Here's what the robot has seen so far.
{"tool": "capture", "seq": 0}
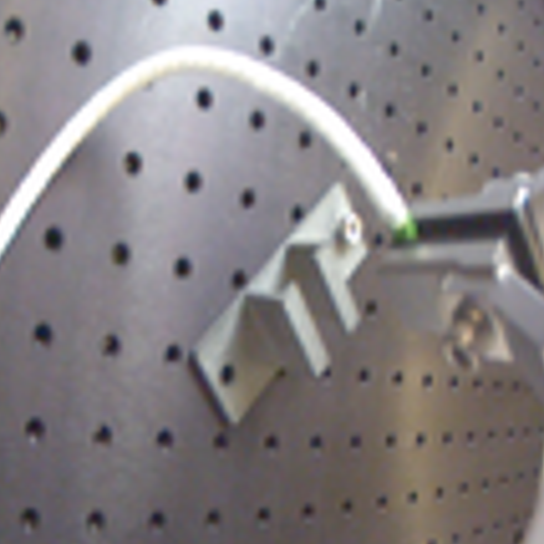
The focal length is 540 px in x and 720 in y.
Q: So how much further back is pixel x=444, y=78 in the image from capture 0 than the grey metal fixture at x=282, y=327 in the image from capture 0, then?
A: about 8.1 cm
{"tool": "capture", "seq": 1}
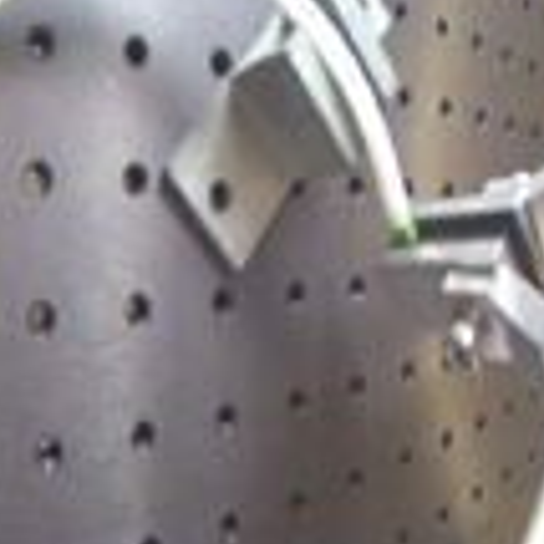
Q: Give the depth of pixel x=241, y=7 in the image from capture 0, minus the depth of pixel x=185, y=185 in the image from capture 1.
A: 7.3 cm
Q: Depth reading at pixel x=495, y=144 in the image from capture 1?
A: about 22.1 cm
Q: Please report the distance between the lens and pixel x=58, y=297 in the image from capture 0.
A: about 17.3 cm
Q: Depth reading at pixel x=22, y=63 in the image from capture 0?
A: about 16.1 cm
